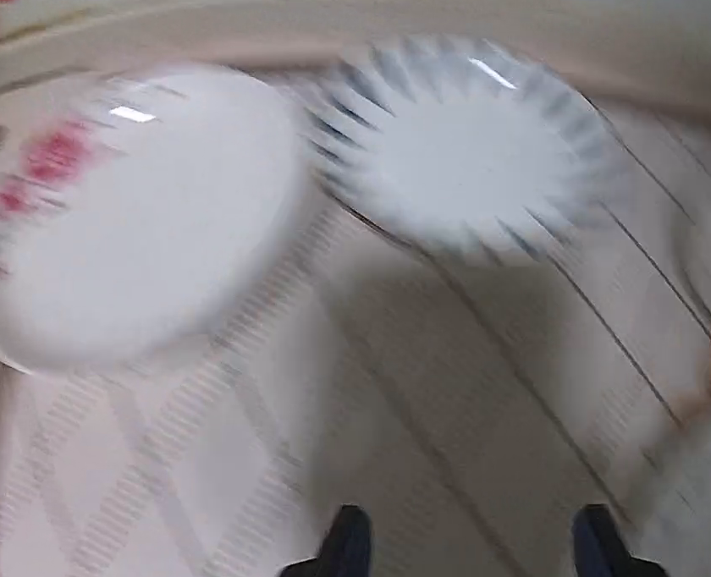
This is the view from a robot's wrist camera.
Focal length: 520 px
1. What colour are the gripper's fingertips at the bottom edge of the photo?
Black
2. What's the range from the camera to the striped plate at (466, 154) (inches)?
13.5
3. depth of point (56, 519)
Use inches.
9.4
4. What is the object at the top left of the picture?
It is a white plate with a floral decoration.
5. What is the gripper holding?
The gripper isn't holding anything.
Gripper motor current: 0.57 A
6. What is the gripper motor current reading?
0.57 A
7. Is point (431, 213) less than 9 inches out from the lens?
Nope.
